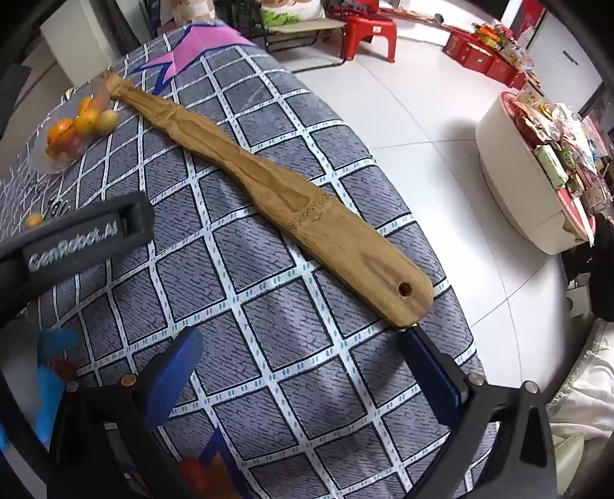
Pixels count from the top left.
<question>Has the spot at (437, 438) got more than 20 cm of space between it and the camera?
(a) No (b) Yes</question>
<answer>a</answer>
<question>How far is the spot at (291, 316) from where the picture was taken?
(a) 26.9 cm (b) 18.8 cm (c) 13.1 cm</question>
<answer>c</answer>
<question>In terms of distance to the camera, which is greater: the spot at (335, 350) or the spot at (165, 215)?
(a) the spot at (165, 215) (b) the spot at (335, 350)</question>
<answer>a</answer>
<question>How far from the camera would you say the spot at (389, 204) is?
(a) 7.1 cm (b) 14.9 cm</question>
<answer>b</answer>
